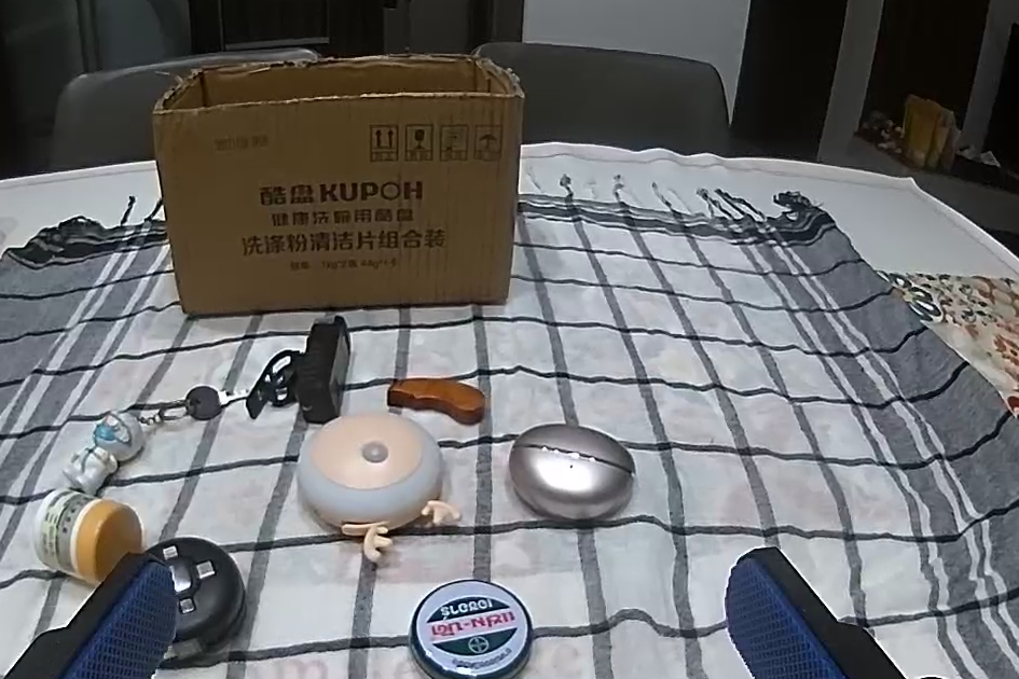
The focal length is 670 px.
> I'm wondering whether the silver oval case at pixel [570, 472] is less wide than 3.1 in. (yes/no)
Yes
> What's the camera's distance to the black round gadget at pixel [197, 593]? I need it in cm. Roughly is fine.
25
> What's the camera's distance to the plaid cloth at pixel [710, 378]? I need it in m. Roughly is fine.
0.41
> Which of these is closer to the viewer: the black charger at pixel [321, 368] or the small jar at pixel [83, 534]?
small jar
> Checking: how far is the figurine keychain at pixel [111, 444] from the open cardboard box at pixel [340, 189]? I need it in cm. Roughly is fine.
20
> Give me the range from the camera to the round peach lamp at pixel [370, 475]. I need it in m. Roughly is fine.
0.30
